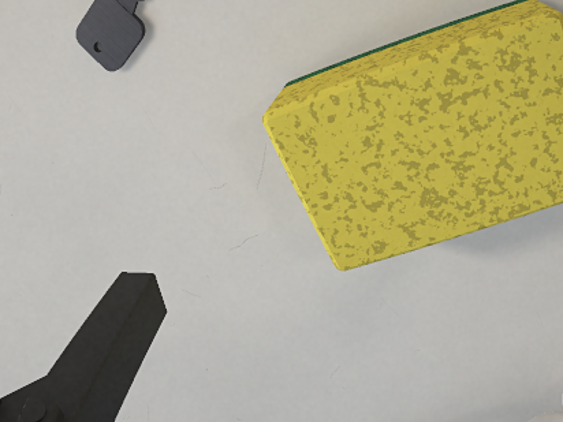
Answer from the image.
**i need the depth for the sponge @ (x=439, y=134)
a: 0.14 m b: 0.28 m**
a

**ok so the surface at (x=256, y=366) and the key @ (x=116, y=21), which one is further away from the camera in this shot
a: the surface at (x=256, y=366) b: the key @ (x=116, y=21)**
a

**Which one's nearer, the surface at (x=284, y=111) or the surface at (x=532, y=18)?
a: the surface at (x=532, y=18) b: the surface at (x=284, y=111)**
a

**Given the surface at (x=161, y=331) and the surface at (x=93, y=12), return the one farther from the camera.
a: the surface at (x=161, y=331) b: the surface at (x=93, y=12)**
a

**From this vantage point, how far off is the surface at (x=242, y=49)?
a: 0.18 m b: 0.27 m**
a

